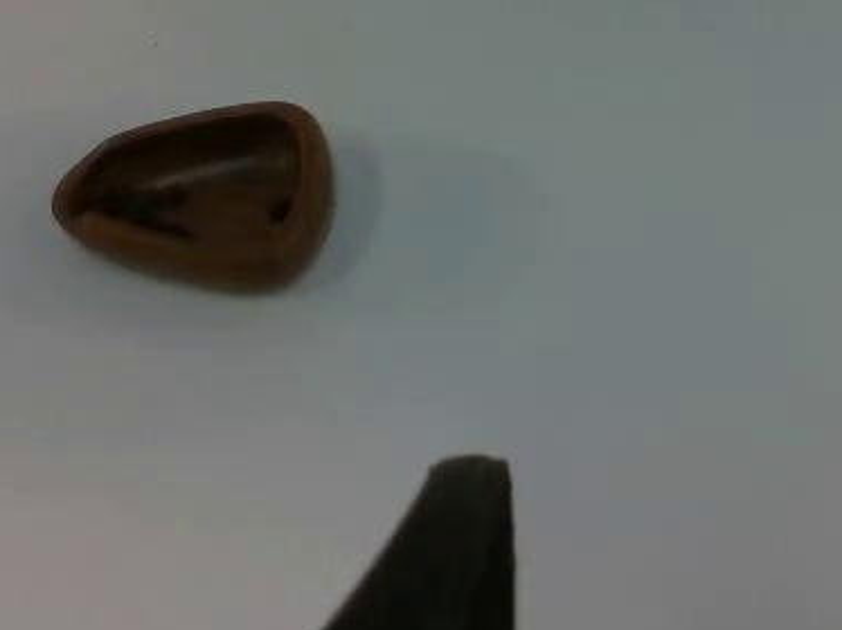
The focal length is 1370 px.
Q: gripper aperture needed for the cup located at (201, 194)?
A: About 9.0 cm
